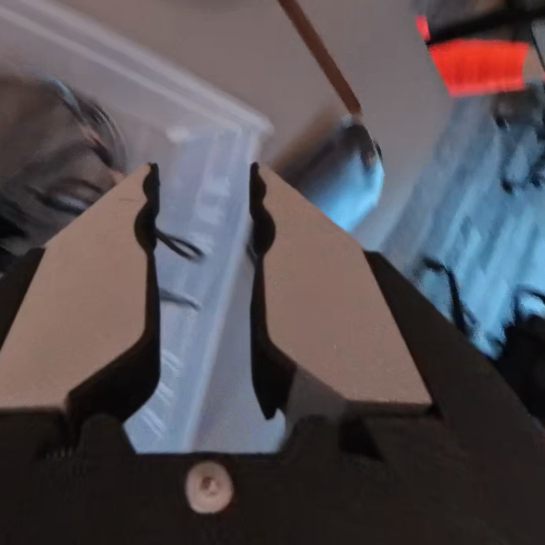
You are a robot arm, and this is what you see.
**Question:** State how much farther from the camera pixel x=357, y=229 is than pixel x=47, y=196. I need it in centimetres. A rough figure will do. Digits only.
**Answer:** 26

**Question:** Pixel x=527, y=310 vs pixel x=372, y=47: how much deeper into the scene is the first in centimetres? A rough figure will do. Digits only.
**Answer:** 145

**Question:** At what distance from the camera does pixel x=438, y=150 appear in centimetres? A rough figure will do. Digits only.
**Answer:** 204

